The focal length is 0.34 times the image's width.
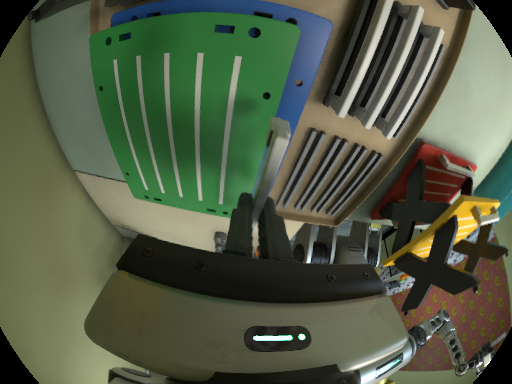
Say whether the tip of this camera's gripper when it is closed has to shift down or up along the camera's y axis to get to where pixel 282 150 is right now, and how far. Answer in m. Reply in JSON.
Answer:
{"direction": "up", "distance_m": 0.032}

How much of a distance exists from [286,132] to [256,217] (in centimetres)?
7.4

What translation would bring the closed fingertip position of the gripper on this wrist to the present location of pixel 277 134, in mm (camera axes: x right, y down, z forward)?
(12, -40, -68)

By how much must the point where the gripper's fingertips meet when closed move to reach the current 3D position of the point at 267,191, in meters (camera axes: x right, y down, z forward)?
(0.008, -0.011, -0.039)

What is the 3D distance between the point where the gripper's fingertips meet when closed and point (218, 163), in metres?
0.068

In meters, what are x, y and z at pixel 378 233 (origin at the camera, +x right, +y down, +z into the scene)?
(0.464, 0.157, 0.535)

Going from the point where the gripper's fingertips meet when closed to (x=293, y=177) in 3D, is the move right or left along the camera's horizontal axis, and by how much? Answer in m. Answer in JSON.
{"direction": "right", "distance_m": 0.054}

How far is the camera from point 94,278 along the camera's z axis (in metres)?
0.364

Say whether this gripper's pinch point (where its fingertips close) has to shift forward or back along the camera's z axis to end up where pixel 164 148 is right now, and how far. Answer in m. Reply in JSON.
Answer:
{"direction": "forward", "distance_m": 0.021}

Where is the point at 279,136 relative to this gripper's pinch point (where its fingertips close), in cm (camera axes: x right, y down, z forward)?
(1.3, -3.9, -6.9)

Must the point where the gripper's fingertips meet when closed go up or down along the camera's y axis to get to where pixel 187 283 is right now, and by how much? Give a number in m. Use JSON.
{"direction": "down", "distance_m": 0.018}

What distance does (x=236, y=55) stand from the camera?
0.334 feet

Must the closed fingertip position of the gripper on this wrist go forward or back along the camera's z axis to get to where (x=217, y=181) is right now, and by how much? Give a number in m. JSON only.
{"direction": "forward", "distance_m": 0.057}

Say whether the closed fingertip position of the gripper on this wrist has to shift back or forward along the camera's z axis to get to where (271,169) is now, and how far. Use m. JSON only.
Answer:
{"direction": "back", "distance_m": 0.054}

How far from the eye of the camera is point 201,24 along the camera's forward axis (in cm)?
8.1

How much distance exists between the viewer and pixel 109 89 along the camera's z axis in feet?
0.365

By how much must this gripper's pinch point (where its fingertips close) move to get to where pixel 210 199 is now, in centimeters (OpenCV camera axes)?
(-6.3, 0.0, 8.6)

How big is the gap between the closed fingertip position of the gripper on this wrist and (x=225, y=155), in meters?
0.064
